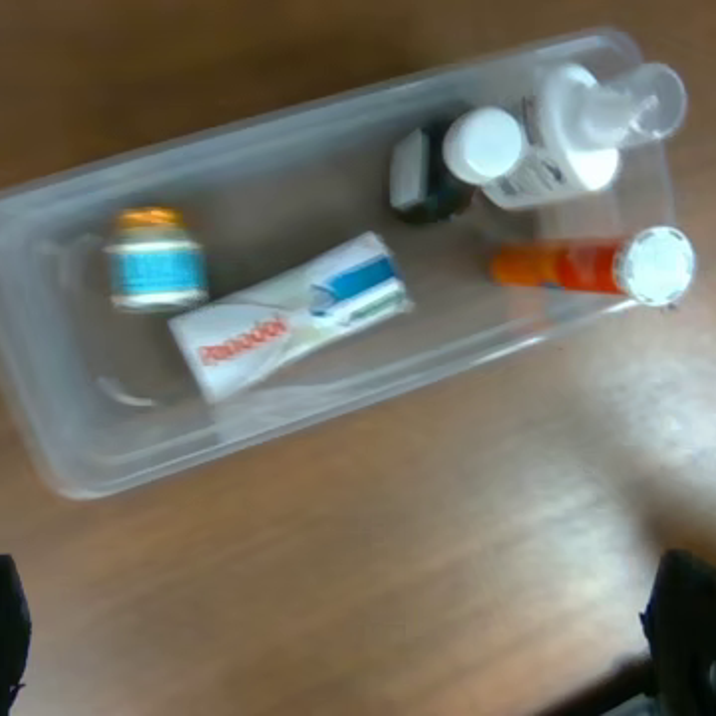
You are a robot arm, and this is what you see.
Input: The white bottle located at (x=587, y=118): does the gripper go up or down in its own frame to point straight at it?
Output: You'd move up.
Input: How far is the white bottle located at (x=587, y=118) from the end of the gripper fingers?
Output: I estimate 25.6 cm.
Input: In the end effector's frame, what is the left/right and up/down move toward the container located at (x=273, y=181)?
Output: Adjust 4.1 cm left and 0.1 cm up.
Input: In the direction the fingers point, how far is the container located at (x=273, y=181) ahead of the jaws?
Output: About 30.6 cm along the axis.
